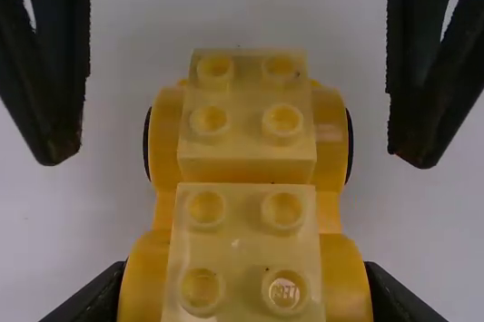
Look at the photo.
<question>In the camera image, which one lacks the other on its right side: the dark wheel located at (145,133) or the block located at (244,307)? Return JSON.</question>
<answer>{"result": "the block"}</answer>
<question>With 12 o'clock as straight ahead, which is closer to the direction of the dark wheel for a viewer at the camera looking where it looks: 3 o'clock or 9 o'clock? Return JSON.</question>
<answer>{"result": "9 o'clock"}</answer>
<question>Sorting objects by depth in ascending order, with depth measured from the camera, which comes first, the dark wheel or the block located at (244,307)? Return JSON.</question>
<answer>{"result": "the block"}</answer>
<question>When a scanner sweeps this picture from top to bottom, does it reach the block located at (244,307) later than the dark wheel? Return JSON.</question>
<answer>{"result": "yes"}</answer>
